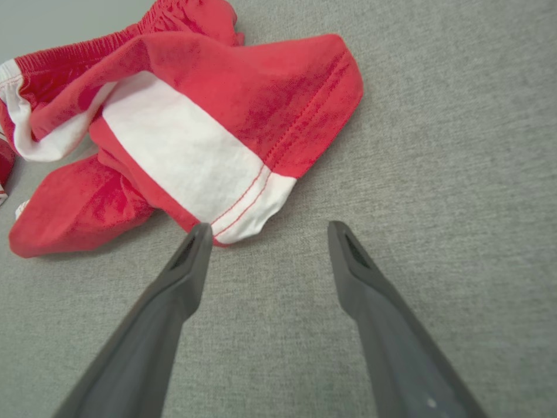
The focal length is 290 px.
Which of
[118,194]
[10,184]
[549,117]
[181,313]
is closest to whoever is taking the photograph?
[181,313]

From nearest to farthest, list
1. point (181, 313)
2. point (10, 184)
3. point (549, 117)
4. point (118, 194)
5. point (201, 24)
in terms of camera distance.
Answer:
1. point (181, 313)
2. point (549, 117)
3. point (118, 194)
4. point (201, 24)
5. point (10, 184)

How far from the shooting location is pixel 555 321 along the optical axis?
9.0cm

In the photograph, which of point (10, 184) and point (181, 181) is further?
point (10, 184)

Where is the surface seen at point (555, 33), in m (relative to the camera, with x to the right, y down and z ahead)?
(0.113, -0.072, 0.119)

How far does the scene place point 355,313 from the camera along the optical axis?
0.276ft

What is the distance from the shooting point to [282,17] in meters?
0.20

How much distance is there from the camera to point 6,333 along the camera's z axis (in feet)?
0.69

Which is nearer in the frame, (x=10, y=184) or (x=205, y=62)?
(x=205, y=62)

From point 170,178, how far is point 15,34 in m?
0.88

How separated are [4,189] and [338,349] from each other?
15.89 inches

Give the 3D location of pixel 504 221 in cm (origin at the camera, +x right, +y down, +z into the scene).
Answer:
(7.8, 0.4, 10.4)

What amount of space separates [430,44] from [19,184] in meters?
0.40

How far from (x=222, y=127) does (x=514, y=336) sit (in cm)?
12.5

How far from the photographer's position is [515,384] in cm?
8.9

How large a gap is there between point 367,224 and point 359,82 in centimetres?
6.6

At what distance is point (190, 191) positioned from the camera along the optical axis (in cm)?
12.2

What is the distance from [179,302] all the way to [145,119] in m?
0.10

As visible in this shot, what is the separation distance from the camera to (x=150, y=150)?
0.425ft

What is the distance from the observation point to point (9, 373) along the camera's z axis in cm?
19.5

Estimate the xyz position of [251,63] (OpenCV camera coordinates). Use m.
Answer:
(-0.012, -0.063, 0.124)

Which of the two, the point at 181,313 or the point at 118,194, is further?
the point at 118,194

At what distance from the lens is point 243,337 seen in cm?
12.7
